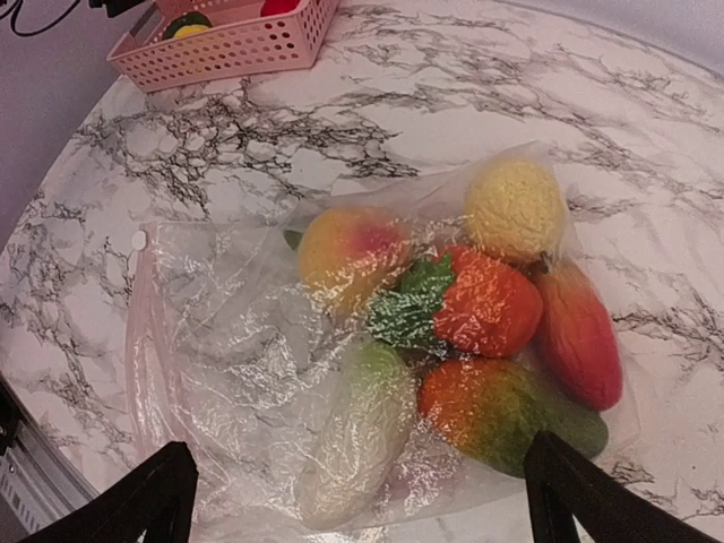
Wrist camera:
Question: If this photo were rotated a quarter turn anticlockwise, which part would the yellow fruit at column 514, row 203 end up in, top or bottom?
(a) top
(b) bottom
Answer: a

Question: If the camera panned left, would the yellow fruit at column 514, row 203's distance from the centre of the view grow?
(a) yes
(b) no
Answer: a

